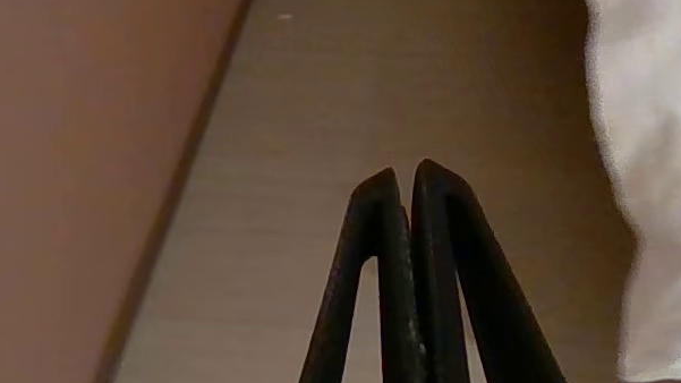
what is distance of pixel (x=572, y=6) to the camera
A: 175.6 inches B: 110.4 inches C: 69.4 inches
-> C
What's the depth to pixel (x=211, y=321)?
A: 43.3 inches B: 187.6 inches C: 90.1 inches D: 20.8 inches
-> A
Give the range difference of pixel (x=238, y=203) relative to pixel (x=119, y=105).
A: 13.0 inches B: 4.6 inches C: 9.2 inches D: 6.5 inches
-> C
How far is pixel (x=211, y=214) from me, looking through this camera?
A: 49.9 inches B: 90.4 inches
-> A
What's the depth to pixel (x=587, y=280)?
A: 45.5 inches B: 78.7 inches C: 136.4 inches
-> A
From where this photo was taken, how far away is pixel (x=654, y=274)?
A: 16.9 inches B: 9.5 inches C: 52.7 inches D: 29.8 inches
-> D
